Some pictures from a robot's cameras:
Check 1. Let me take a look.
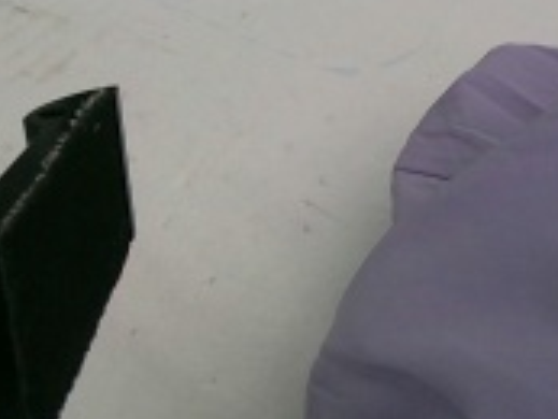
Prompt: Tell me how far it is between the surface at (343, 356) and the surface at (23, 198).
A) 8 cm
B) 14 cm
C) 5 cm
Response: A

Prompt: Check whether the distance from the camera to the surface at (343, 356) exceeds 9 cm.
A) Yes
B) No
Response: A

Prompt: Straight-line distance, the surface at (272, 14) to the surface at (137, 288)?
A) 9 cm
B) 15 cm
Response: B

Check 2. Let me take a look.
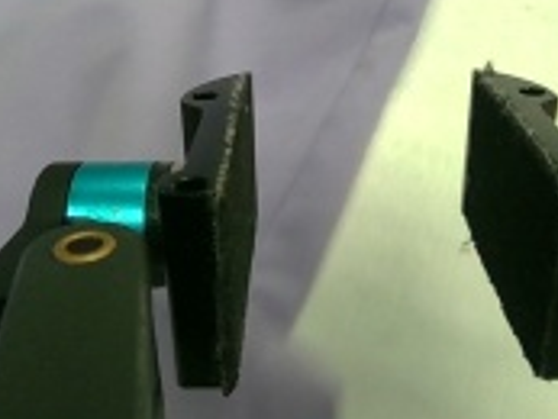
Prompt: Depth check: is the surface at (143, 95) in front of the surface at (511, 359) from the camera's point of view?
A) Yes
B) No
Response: B

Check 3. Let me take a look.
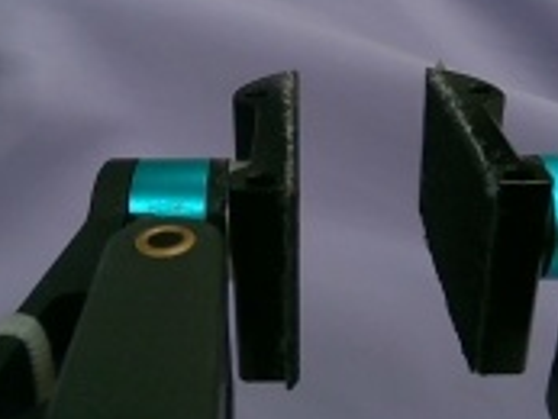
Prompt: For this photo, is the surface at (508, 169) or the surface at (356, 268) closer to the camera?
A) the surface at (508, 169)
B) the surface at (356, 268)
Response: A

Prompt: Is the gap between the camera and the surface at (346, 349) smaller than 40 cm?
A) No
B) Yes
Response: B

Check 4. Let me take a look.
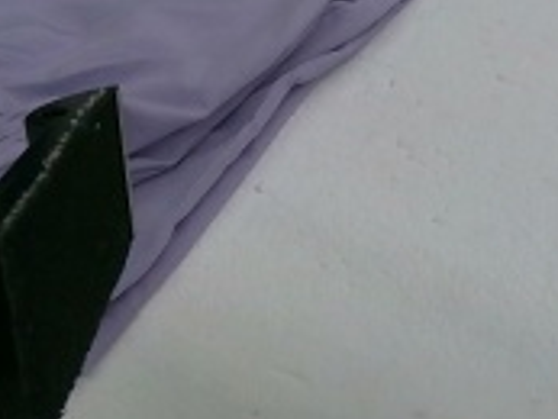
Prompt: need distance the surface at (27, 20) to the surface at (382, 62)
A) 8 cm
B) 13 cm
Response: B

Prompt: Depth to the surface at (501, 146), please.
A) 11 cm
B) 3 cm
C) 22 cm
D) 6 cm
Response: C

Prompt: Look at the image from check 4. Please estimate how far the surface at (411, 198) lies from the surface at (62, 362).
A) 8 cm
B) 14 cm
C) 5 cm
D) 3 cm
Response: B

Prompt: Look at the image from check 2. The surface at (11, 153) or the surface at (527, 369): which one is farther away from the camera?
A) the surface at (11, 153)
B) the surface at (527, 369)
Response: A

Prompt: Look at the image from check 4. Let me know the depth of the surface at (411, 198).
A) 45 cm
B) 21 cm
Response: B

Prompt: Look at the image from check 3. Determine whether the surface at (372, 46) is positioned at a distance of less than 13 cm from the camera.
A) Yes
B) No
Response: B

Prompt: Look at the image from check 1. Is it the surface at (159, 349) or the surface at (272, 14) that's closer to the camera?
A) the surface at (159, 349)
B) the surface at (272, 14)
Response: A

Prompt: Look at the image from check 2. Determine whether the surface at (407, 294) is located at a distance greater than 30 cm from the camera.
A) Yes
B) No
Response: B

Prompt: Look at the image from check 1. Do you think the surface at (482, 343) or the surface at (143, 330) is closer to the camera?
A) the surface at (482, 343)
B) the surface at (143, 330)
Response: A

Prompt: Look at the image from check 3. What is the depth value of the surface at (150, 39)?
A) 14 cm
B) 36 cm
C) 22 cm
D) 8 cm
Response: C

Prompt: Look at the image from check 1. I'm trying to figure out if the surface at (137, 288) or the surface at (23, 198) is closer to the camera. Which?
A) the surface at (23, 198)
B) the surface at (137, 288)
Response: A

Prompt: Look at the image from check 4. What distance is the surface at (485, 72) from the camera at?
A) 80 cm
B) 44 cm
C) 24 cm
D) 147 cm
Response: C

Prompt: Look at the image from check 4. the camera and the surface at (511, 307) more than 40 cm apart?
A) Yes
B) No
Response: B

